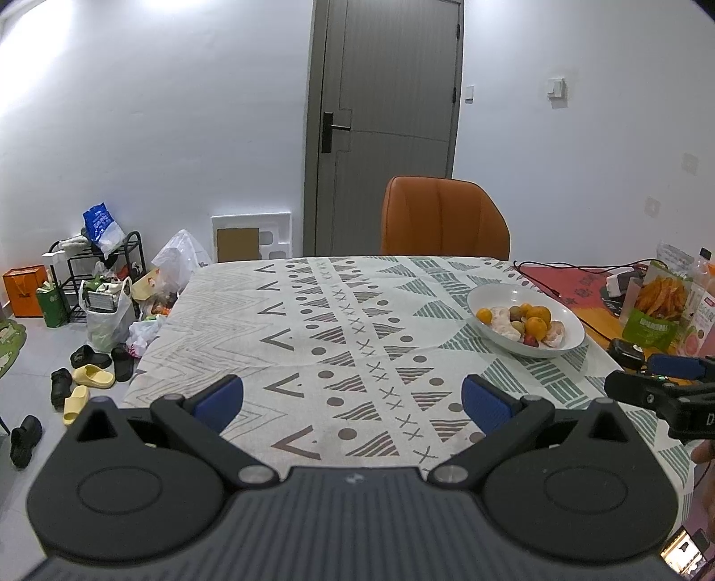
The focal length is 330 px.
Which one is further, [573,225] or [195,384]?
[573,225]

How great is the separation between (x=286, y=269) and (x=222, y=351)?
0.277 metres

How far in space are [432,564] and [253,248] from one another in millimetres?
1889

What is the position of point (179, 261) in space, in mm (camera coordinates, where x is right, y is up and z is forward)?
(-911, 191, 1557)

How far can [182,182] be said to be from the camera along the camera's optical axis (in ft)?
5.240

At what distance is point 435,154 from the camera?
1.828 m

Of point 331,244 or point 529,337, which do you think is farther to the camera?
point 331,244

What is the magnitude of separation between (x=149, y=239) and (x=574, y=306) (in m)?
2.035

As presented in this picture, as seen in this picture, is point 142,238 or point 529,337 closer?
point 529,337

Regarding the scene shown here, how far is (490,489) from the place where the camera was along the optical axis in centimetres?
5.2

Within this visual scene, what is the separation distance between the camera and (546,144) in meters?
1.093

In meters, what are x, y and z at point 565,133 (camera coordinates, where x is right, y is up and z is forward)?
(0.813, 0.635, 0.972)

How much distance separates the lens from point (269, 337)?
0.432 m

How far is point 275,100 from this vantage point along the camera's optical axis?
4.963 feet

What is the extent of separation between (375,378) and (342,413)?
71mm

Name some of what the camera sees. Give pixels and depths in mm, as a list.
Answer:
- shoe rack (96, 264): 1469 mm

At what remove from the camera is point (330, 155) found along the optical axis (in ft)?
5.631

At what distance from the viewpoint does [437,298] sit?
57.3 cm
